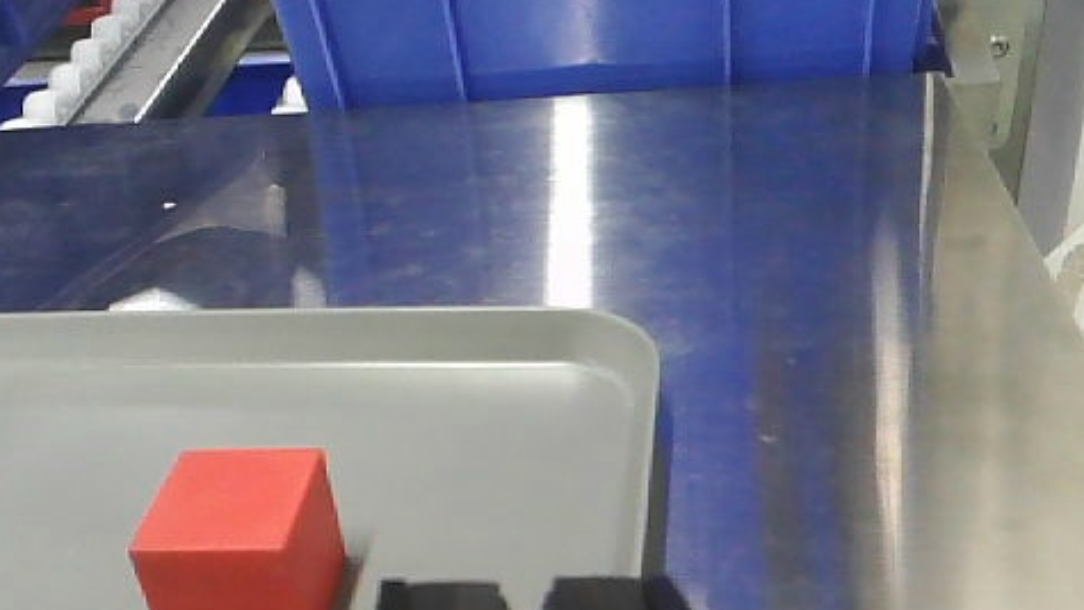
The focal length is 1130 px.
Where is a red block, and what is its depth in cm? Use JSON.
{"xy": [238, 558], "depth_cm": 24.6}
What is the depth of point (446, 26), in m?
0.571
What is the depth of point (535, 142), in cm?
52.9
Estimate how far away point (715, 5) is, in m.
0.551
